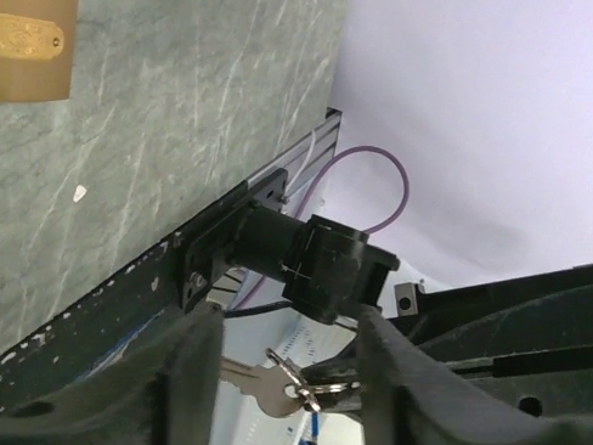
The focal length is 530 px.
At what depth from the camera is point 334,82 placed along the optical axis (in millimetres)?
721

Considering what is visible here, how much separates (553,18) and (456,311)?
19.63 inches

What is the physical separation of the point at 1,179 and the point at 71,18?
7.9 cm

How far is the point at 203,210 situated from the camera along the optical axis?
453 mm

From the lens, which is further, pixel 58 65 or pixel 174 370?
pixel 58 65

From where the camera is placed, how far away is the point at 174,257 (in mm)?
427

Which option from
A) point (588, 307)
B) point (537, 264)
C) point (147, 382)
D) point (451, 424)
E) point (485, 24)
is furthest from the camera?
point (537, 264)

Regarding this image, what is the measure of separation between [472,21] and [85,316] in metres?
0.53

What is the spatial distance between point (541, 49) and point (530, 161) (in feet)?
0.44

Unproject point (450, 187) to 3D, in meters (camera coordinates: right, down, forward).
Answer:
(0.210, -0.047, 0.713)

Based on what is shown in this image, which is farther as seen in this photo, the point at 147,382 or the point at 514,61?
the point at 514,61

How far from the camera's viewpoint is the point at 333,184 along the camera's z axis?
0.79 m

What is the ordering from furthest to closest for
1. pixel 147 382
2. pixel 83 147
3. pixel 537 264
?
pixel 537 264
pixel 83 147
pixel 147 382

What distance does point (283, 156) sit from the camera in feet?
1.93

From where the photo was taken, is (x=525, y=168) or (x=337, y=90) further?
(x=337, y=90)

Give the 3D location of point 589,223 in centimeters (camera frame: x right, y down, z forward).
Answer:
(37.3, 0.1, 65.4)

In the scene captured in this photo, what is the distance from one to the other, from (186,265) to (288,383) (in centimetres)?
28.1

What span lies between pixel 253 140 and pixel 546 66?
362 millimetres

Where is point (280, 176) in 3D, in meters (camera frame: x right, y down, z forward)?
(-0.017, -0.049, 0.574)

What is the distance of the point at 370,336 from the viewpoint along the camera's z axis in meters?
0.12

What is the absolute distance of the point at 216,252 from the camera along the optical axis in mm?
479

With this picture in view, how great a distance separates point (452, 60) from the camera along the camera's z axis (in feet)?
2.12

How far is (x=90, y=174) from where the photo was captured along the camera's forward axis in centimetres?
30.2
